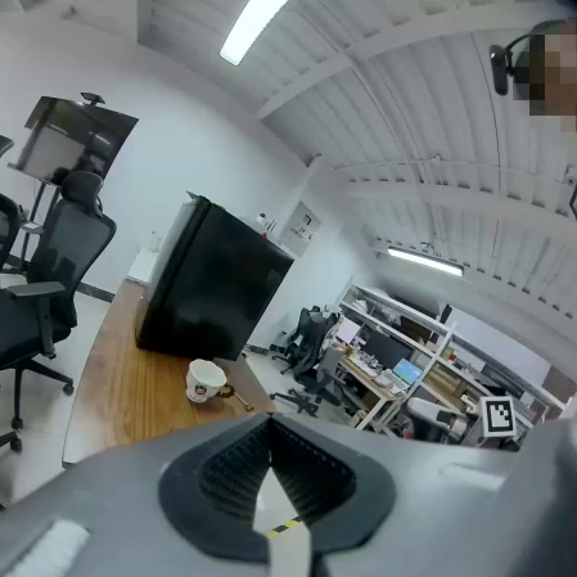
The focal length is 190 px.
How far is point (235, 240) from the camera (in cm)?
53.9
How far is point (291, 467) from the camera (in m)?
0.087
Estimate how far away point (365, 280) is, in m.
3.701
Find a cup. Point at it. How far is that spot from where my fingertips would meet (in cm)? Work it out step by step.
Where the fingertips would meet: pixel (275, 408), depth ≈ 11.0 cm
Cup: pixel (201, 387), depth ≈ 45.8 cm
Forward = object depth − fingertip depth = 45.8 − 11.0 = 34.8 cm
Right of the fingertips ≈ -16.1 cm
Down from the fingertips ≈ 11.7 cm
Distance = √(forward² + right² + down²) = √(34.8² + (-16.1)² + 11.7²) = 40.1 cm
